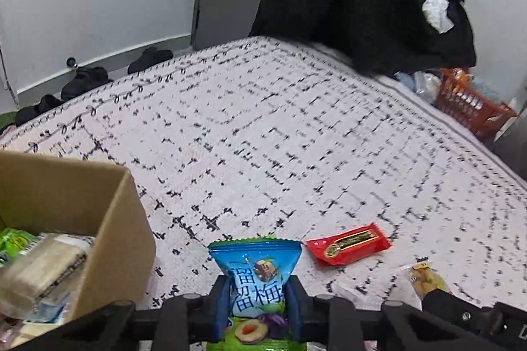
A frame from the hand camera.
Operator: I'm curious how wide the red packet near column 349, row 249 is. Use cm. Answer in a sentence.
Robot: That'd be about 2.7 centimeters.
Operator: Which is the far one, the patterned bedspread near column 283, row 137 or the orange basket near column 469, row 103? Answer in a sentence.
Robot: The orange basket, it's more distant.
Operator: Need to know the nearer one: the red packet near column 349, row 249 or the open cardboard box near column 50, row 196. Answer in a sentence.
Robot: The closer one is the open cardboard box.
